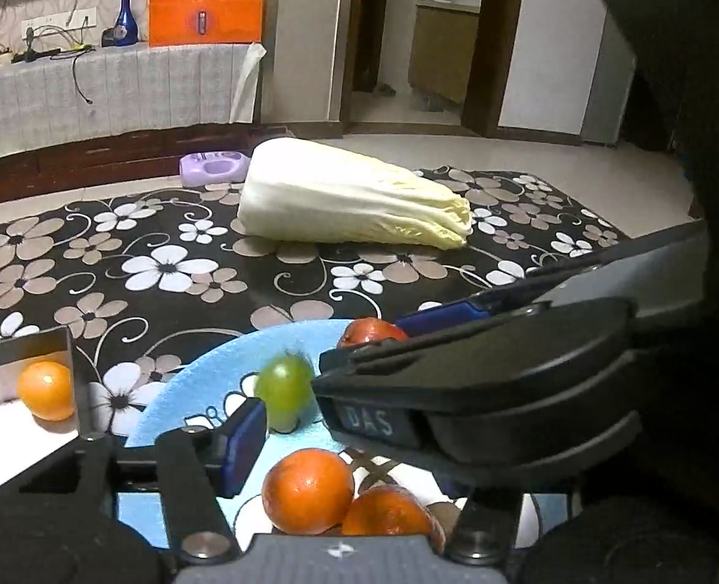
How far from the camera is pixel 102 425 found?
0.22 meters

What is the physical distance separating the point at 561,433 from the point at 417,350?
0.05m

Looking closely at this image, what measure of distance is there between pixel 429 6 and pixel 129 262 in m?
3.44

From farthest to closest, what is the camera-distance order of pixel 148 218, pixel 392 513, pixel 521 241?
pixel 521 241
pixel 148 218
pixel 392 513

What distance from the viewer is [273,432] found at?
22.5 centimetres

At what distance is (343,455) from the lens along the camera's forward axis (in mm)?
221

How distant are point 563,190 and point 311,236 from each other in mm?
2040

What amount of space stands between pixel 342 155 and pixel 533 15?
2.59 metres

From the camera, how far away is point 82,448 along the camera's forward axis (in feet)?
0.28

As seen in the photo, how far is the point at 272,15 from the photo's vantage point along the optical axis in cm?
173.8

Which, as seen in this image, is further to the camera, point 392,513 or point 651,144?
point 651,144

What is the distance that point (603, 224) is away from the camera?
0.53 m

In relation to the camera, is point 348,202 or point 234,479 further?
point 348,202

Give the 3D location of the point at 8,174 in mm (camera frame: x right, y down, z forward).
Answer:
(-1325, -458, 1329)

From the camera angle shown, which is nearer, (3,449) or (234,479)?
(234,479)

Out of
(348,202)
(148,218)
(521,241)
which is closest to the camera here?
(348,202)

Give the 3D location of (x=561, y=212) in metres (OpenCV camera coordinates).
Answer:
(0.258, -0.103, 0.542)

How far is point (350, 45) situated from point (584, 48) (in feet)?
5.47

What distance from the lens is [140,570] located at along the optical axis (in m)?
0.05

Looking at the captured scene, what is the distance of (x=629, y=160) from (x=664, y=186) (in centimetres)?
46.6

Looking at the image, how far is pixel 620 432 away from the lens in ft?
0.20

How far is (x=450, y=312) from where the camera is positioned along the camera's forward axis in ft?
0.60

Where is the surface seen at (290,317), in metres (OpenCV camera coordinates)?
(-0.048, 0.018, 0.314)
